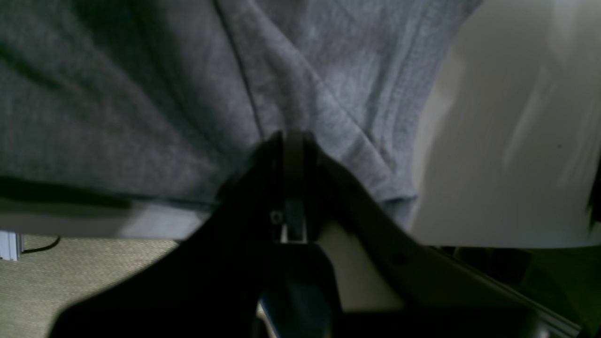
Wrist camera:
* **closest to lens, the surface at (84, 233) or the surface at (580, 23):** the surface at (84, 233)
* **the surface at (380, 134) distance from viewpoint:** 142 mm
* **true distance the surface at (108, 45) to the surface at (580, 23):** 372 mm
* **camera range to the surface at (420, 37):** 138 mm
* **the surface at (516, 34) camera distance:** 192 mm
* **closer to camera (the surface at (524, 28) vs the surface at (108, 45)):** the surface at (108, 45)
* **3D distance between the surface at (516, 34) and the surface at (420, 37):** 117 mm
